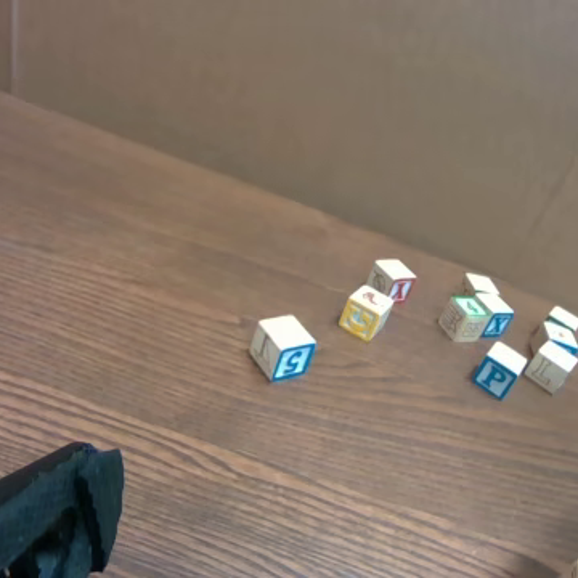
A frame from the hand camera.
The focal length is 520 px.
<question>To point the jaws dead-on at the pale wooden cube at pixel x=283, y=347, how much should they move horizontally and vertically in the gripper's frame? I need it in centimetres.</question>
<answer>Move 5 cm left and 11 cm down.</answer>
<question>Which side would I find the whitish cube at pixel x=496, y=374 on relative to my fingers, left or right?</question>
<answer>My answer: right.</answer>
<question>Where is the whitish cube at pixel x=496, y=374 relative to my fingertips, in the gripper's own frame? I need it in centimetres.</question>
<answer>It's 11 cm right, 18 cm down and 28 cm forward in the gripper's frame.</answer>
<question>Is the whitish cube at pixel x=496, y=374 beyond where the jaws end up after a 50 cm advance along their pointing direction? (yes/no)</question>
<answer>no</answer>
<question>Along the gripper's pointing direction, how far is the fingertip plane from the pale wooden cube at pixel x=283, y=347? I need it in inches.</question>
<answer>The pale wooden cube at pixel x=283, y=347: 9 in.</answer>
